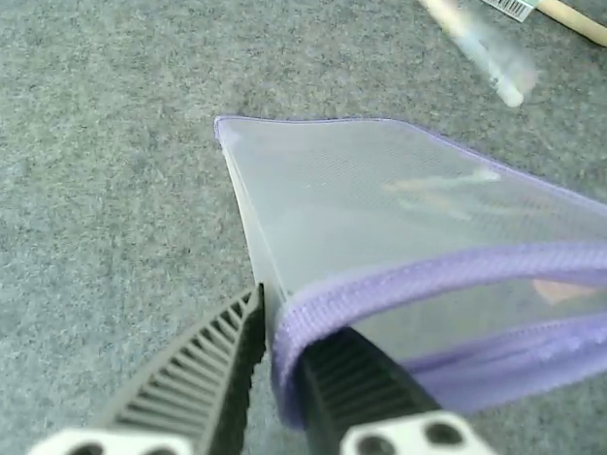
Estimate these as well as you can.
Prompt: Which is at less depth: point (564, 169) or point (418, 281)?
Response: Point (418, 281).

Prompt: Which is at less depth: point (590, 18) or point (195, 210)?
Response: Point (195, 210).

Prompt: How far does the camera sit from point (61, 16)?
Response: 25.5 centimetres.

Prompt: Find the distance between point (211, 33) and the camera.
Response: 25.9 centimetres.

